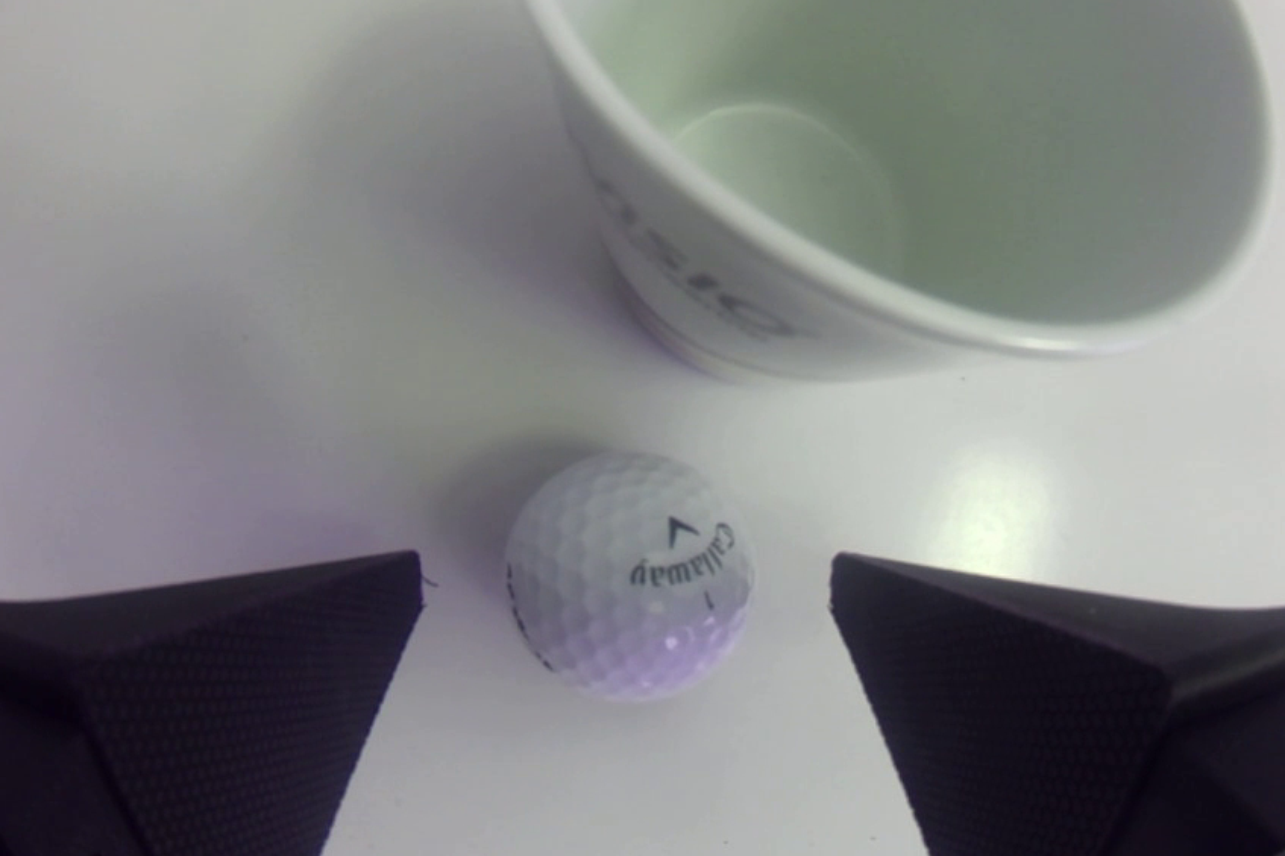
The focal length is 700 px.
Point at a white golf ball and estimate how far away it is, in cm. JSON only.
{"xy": [621, 557], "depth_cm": 9.7}
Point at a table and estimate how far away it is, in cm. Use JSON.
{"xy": [69, 258], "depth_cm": 14.2}
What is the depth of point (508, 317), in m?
0.143
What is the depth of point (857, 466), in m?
0.141
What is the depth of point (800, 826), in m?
0.133
